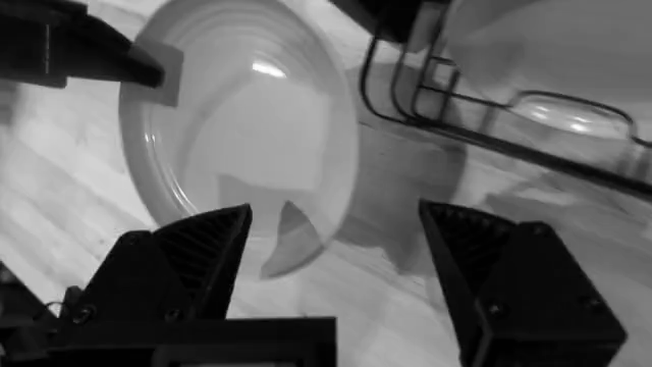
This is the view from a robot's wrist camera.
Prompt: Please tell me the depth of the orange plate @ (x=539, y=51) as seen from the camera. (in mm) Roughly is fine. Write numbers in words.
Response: Two hundred forty-eight millimetres

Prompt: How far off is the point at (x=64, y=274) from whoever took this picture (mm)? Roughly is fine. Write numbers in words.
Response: Six hundred two millimetres

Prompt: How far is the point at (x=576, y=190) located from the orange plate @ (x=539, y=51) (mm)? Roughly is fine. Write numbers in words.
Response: One hundred fourteen millimetres

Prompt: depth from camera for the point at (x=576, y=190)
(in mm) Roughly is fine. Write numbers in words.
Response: Two hundred eighty-eight millimetres

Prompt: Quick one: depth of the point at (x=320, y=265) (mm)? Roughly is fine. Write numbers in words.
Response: Three hundred eighty-seven millimetres

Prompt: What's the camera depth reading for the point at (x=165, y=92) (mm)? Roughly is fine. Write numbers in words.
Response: Two hundred forty-eight millimetres

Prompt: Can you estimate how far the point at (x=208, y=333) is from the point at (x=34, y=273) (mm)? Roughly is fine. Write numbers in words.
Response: Seven hundred thirty-six millimetres

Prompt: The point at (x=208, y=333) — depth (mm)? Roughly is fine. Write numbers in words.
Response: One hundred two millimetres

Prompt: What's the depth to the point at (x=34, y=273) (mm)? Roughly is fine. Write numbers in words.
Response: Six hundred forty-six millimetres

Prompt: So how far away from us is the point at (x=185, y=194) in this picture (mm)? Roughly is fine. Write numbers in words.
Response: Two hundred sixty-one millimetres

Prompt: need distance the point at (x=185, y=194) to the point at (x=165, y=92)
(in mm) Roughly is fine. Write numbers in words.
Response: Seventy millimetres

